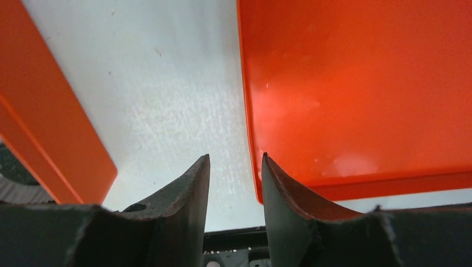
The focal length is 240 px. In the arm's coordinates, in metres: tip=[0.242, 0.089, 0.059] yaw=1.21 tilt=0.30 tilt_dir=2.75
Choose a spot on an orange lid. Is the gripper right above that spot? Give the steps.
Orange lid: at (356, 83)
Where the gripper would land: (235, 117)
Offset right in the picture ≈ 0.091 m
Offset up in the picture ≈ 0.030 m
Picture right, in the arm's axes = (cos(yaw), sin(yaw)) = (cos(1.21), sin(1.21)) = (0.353, 0.936)
Picture up, in the arm's axes = (-sin(yaw), cos(yaw)) = (-0.936, 0.353)
Move = offset right * picture right + offset up * picture up = 0.091 * (0.353, 0.936) + 0.030 * (-0.936, 0.353) = (0.004, 0.096) m
Goal = tip + move = (0.242, 0.089) + (0.004, 0.096) = (0.246, 0.185) m
Length of the move = sqrt(0.004^2 + 0.096^2) = 0.096 m
Lined up (within 0.02 m)? 0.096 >= 0.02, so no
